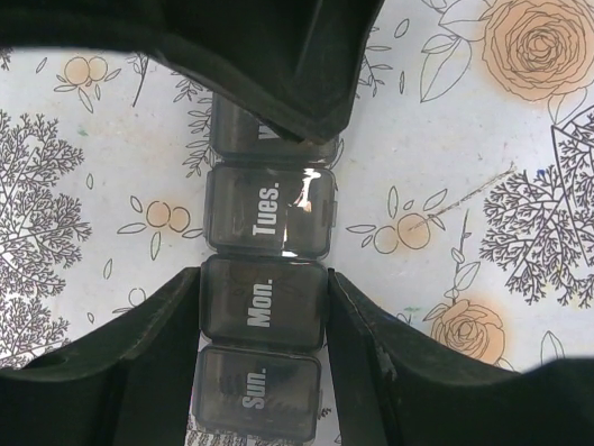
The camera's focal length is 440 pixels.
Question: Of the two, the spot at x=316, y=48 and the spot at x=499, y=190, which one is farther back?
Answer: spot at x=499, y=190

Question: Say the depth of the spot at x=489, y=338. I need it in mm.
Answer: 158

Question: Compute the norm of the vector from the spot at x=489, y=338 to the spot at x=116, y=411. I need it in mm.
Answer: 134

